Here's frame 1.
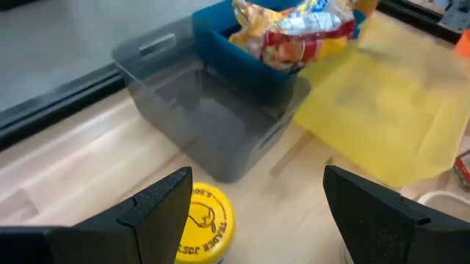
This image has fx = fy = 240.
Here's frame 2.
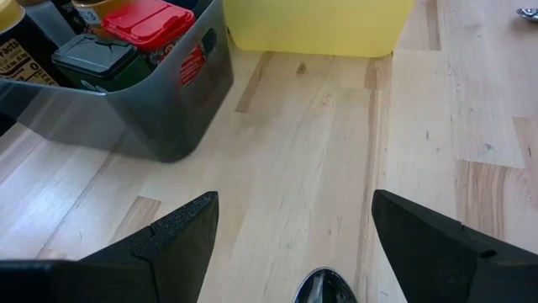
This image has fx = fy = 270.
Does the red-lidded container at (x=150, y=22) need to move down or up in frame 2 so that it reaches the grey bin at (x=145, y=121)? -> down
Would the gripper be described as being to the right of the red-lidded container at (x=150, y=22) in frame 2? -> yes
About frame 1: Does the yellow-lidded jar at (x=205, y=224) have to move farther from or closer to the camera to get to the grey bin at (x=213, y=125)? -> farther
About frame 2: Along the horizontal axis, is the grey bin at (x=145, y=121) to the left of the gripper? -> yes
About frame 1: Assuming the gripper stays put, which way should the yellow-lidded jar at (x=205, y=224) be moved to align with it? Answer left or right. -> right
